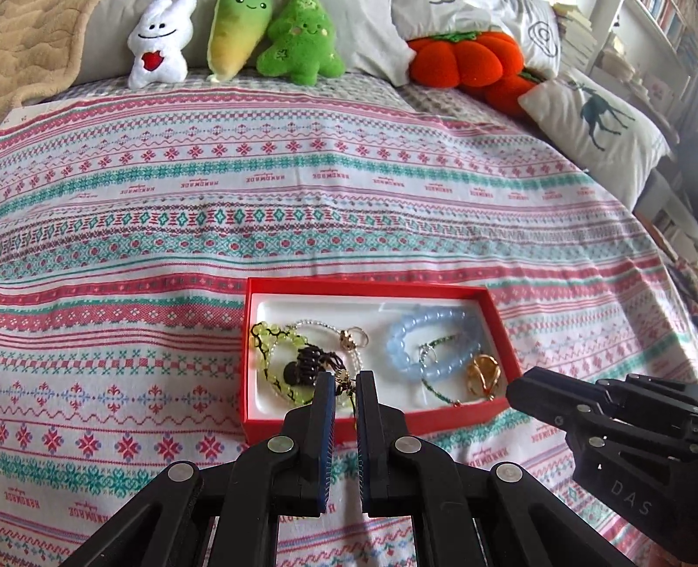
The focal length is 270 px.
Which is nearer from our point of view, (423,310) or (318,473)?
(318,473)

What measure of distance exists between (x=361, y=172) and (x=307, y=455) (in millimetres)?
342

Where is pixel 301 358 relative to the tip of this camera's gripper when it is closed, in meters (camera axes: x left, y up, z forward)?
(0.027, -0.002, 0.046)

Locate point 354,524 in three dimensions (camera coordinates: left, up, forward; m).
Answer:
(-0.003, -0.150, 0.168)

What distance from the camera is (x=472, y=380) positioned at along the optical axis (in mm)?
200

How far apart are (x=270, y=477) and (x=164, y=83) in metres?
0.63

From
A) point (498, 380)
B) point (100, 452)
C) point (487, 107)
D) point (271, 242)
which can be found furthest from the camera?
point (487, 107)

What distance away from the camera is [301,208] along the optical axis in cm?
29.9

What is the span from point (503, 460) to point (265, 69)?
0.67 metres

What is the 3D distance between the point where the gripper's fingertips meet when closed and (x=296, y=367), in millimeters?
55

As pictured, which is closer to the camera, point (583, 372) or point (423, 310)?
point (423, 310)

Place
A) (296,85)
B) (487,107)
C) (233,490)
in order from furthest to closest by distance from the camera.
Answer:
1. (487,107)
2. (296,85)
3. (233,490)

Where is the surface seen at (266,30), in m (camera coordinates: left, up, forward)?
(0.156, 0.497, 0.437)

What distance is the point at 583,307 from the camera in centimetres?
33.6

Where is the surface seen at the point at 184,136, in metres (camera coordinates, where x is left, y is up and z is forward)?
(0.199, 0.190, 0.317)

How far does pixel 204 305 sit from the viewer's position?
0.23 metres

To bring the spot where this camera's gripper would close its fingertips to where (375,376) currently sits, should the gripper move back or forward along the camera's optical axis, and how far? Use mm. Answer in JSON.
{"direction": "forward", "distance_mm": 71}

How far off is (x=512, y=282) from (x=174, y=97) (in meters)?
0.49

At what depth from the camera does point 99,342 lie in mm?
180

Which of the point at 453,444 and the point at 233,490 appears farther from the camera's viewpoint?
the point at 453,444

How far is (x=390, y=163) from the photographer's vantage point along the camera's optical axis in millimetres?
385

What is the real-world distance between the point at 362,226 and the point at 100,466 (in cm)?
30.0

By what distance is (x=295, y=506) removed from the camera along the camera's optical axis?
6.1 centimetres

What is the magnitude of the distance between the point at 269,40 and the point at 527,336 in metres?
0.65

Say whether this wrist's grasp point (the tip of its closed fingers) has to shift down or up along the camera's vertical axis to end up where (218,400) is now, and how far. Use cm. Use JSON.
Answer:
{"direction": "down", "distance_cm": 3.6}

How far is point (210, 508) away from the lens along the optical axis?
0.193 feet

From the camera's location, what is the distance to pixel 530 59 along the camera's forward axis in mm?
702
